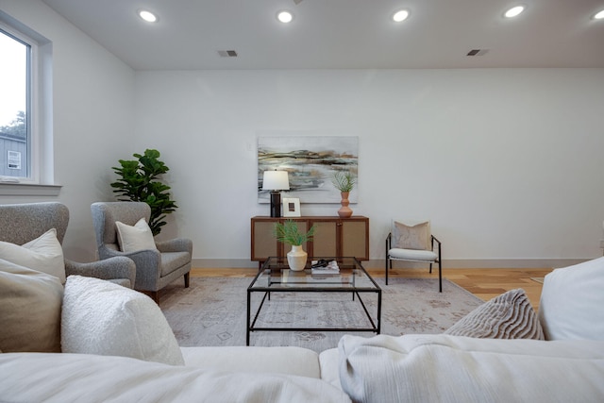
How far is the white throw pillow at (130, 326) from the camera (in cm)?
59.0
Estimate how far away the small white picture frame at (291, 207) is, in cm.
401.8
